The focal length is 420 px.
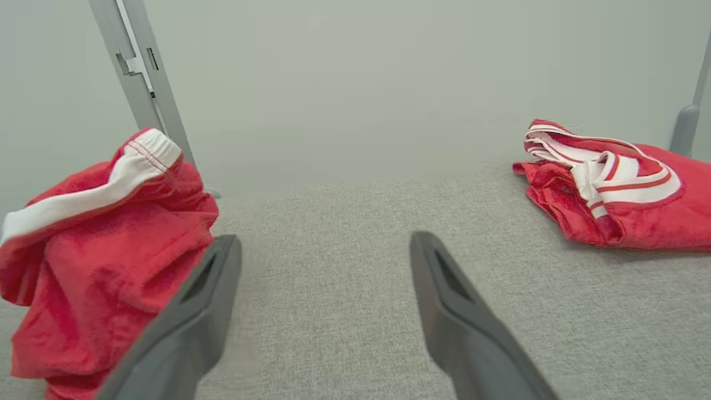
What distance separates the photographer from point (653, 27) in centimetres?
79.1

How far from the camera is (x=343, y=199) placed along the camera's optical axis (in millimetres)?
414

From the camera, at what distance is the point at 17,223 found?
20.1 centimetres

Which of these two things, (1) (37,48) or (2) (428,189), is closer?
(2) (428,189)

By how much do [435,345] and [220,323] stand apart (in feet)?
0.147

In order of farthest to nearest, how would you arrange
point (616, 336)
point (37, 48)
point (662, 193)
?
point (37, 48), point (662, 193), point (616, 336)

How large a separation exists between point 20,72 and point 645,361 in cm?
86.9

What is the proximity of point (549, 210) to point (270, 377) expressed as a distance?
0.818 feet

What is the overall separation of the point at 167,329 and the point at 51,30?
77.0cm

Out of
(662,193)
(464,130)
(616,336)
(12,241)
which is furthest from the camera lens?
(464,130)

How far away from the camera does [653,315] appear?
25.5 centimetres

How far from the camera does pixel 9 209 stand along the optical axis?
0.735 metres

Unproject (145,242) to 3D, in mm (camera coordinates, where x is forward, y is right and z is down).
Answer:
(223, -116, 24)

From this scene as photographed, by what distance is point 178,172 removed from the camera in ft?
0.777

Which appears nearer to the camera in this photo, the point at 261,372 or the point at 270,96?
the point at 261,372

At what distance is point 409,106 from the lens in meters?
0.779

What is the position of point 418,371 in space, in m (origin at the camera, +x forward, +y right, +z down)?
(0.229, 0.034, 0.092)

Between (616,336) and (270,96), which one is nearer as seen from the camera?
(616,336)

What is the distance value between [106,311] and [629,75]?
93.0 cm

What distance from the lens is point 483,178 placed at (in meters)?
0.425

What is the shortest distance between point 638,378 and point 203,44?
2.263 ft

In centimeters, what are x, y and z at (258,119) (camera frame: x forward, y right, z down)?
(74.4, -17.3, -14.3)

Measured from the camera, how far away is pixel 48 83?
65.7 centimetres
